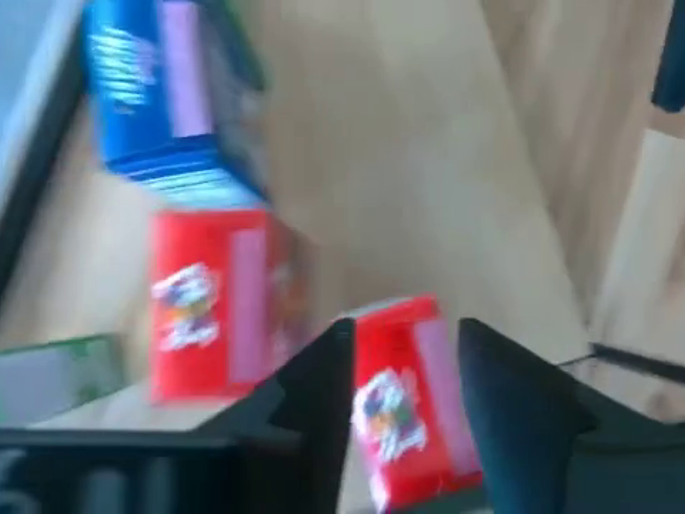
- Compute the depth of the spot at pixel (662, 83) in camera coordinates.
Options: 500 millimeters | 282 millimeters | 160 millimeters | 90 millimeters
- 160 millimeters
- Does the gap between the lens and the spot at pixel (333, 469) exceed 40 millimeters?
Options: No | Yes
- Yes
- what is distance of the spot at pixel (109, 396) to the camera
Options: 745 millimeters | 155 millimeters | 339 millimeters | 1635 millimeters
- 339 millimeters
- I'm trying to tell which is farther from the camera, the spot at pixel (74, 403) or the spot at pixel (47, 277).
Options: the spot at pixel (74, 403) | the spot at pixel (47, 277)
- the spot at pixel (47, 277)
- Let me know the depth of the spot at pixel (648, 90).
Options: 202 millimeters | 535 millimeters | 329 millimeters | 124 millimeters
- 329 millimeters
